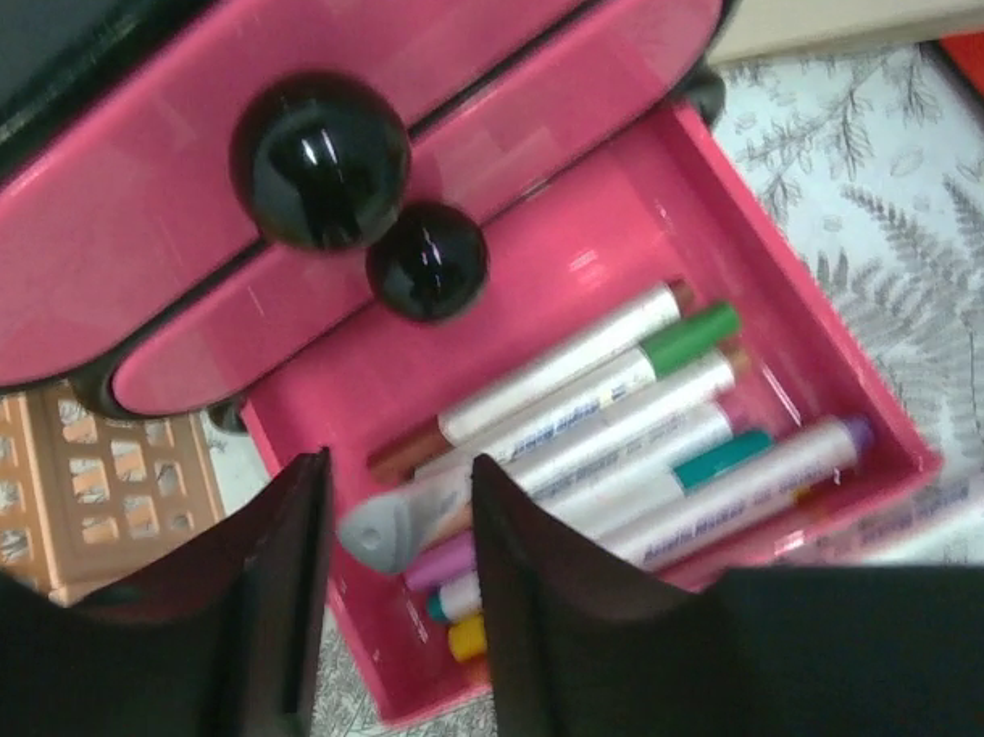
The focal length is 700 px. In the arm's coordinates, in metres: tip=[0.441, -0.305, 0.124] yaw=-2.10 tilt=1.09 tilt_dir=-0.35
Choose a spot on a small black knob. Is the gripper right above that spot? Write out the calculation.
Small black knob: at (323, 144)
Spot straight below the gripper: (493, 461)
Offset right in the picture ≈ 0.004 m
Offset up in the picture ≈ 0.044 m
Picture right, in the arm's axes = (cos(yaw), sin(yaw)) = (cos(-2.10), sin(-2.10)) = (-0.505, -0.863)
Picture up, in the arm's axes = (-sin(yaw), cos(yaw)) = (0.863, -0.505)
Move = offset right × picture right + offset up × picture up = 0.004 × (-0.505, -0.863) + 0.044 × (0.863, -0.505) = (0.036, -0.026) m
Goal = tip + move = (0.441, -0.305) + (0.036, -0.026) = (0.477, -0.331) m
Distance to move = √(0.036² + (-0.026)²) = 0.044 m
Lined up (within 0.02 m)? 0.044 ≥ 0.02, so no
